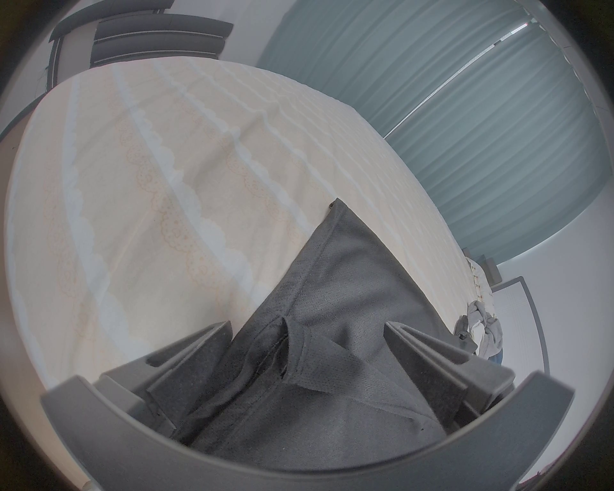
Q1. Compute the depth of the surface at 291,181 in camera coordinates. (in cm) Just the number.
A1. 17.1

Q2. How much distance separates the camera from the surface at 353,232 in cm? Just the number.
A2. 18.0

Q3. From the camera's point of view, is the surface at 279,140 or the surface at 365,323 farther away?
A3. surface at 279,140

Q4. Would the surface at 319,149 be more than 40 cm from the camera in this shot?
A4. no

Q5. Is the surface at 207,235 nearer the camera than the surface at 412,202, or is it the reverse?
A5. surface at 207,235

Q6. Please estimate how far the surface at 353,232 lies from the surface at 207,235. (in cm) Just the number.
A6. 14.3

